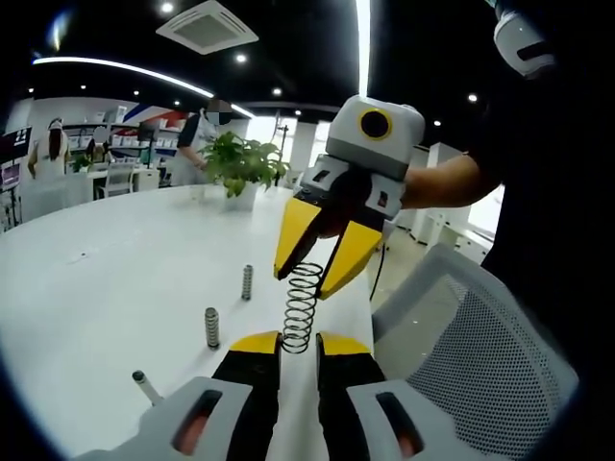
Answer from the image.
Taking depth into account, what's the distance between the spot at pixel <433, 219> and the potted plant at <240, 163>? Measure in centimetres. The real-world distance between the spot at pixel <433, 219> and the potted plant at <240, 163> is approximately 453.8 centimetres.
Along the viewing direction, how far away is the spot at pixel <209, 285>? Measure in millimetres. The estimated depth of the spot at pixel <209, 285> from the camera is 307 millimetres.
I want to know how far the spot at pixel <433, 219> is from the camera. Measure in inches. The distance from the camera to the spot at pixel <433, 219> is 155.4 inches.
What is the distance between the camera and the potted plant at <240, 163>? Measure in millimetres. The camera is separated from the potted plant at <240, 163> by 741 millimetres.
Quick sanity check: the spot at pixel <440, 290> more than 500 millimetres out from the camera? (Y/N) N
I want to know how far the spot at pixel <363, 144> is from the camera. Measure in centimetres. The z-distance from the camera to the spot at pixel <363, 144> is 15.3 centimetres.
